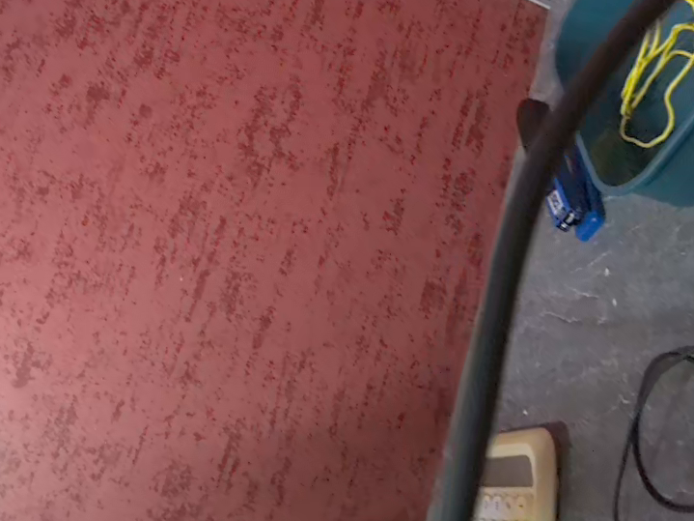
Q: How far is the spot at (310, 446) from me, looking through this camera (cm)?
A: 77.1 centimeters
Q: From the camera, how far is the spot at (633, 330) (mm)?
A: 473 millimeters
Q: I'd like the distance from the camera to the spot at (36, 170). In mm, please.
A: 717 millimeters
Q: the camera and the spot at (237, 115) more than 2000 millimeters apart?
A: No
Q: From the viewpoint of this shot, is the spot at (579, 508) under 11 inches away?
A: No
